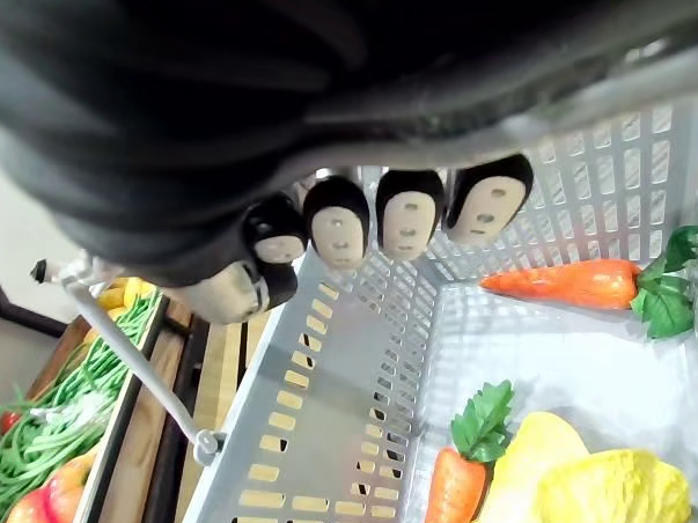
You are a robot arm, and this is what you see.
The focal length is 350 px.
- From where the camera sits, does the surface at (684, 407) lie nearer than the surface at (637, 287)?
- yep
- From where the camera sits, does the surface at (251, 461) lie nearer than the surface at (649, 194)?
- yep
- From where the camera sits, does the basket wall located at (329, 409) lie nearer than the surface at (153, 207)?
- nope
